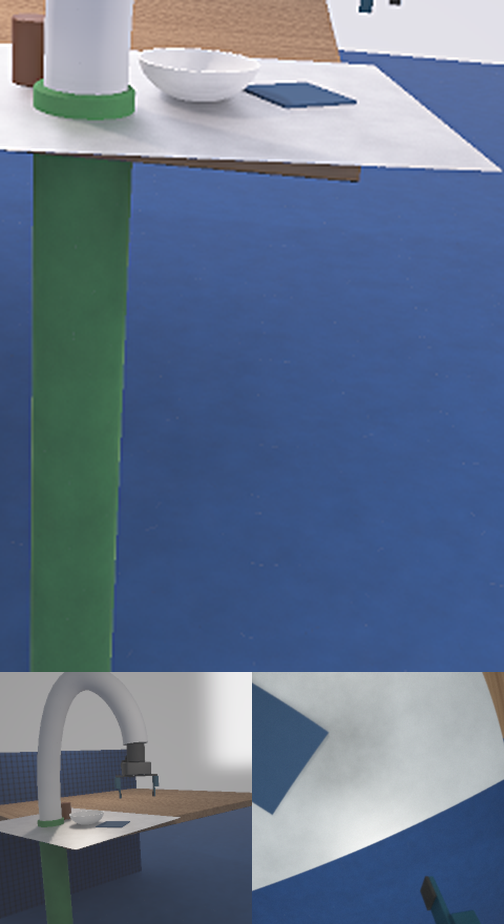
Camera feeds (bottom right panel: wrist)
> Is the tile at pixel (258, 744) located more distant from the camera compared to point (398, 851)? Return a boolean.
false
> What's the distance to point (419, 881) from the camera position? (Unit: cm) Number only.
120
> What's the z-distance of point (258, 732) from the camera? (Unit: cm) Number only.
15
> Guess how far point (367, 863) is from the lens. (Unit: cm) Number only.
110
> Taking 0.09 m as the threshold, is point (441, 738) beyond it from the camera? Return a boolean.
true
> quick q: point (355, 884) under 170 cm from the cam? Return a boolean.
true
